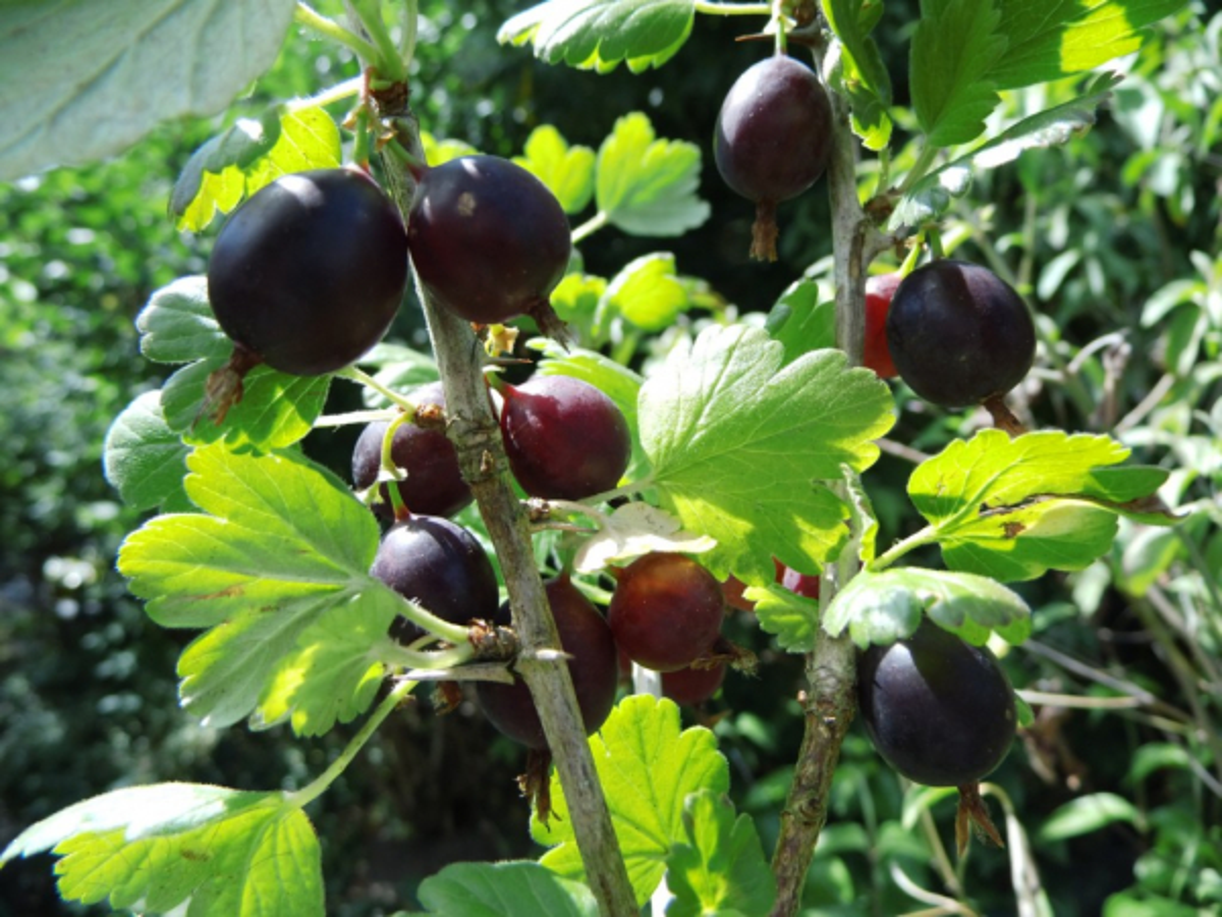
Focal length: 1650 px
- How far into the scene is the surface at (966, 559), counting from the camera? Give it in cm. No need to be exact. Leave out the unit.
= 15
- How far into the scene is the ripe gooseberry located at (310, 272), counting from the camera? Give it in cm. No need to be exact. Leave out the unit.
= 12
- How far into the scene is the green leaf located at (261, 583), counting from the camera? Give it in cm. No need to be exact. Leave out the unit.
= 13
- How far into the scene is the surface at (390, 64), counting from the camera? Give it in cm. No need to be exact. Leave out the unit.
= 13
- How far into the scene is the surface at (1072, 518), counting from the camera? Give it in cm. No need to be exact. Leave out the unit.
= 14
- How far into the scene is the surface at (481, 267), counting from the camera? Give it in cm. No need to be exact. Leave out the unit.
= 12
